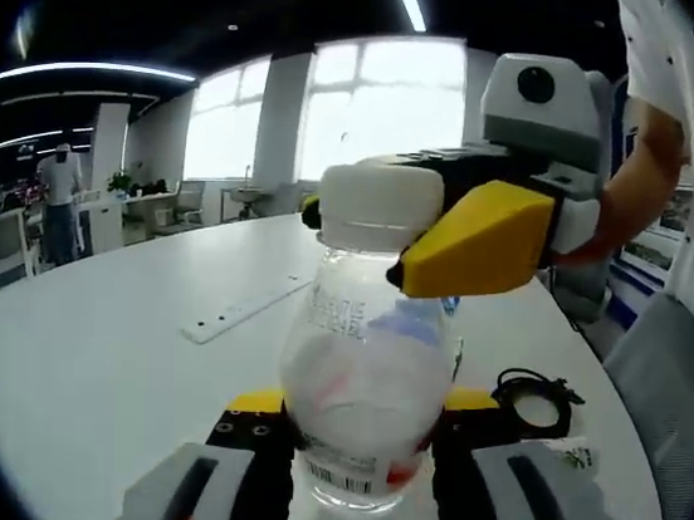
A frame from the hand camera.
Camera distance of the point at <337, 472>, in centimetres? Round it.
7 cm.
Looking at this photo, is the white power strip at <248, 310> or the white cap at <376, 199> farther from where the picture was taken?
The white power strip.
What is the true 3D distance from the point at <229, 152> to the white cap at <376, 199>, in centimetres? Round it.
390 cm.
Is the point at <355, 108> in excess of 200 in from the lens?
No.
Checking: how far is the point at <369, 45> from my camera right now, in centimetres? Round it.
224 cm.
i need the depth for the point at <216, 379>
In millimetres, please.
230 mm.
